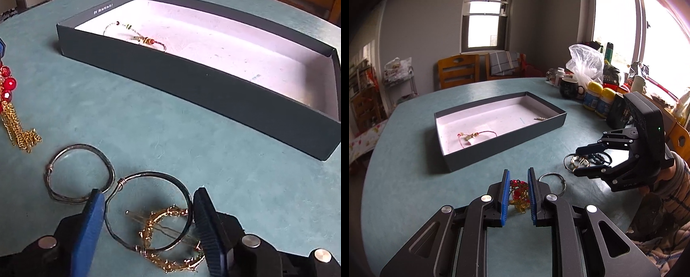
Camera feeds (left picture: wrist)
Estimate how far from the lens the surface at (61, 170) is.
6.1 inches
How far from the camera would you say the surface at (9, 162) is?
6.1 inches
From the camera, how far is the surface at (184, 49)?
10.7 inches
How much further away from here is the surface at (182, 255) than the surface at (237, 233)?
1.6 inches
